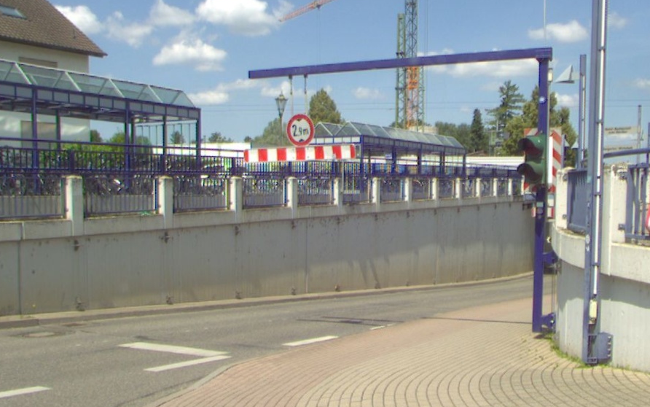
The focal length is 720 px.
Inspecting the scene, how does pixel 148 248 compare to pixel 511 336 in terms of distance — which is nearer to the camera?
pixel 511 336

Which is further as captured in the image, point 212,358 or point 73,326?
point 73,326

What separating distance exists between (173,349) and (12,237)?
4738mm

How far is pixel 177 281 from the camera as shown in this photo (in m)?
17.4

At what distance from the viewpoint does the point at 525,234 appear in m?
41.5

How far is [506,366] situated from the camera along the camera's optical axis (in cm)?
832

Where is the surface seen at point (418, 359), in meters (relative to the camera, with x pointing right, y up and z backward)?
(1.23, -1.96, -9.28)

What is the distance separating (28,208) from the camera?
1431cm

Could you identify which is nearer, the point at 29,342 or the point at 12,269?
the point at 29,342

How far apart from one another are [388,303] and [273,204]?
445 centimetres

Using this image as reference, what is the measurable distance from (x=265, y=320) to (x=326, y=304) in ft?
15.5

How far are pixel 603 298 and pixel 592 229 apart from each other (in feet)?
2.70

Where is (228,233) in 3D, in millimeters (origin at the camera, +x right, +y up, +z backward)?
(-2547, -773, -18962)

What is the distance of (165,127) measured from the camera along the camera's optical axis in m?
22.5

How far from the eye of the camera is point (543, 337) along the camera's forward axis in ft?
39.5

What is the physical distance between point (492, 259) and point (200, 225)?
2188 cm

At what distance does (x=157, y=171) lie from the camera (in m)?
17.2

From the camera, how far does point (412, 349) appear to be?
1035cm

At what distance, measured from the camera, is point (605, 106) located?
7.72 metres

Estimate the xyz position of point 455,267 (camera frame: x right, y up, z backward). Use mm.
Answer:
(5869, -2782, -31952)

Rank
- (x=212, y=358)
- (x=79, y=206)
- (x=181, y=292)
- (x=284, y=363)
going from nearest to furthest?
1. (x=284, y=363)
2. (x=212, y=358)
3. (x=79, y=206)
4. (x=181, y=292)

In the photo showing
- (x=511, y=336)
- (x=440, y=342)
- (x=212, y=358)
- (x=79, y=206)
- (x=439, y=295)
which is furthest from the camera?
(x=439, y=295)

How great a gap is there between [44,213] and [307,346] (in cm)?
695
